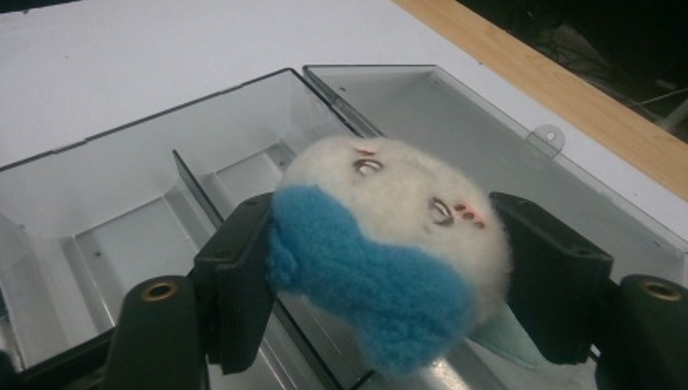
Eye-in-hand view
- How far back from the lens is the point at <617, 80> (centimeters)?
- 145.4 centimeters
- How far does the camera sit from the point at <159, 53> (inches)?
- 9.4 inches
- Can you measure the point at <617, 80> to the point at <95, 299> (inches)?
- 73.1 inches
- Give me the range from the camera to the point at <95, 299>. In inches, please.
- 5.5 inches
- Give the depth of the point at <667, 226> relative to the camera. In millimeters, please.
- 198 millimeters
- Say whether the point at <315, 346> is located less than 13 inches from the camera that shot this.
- Yep
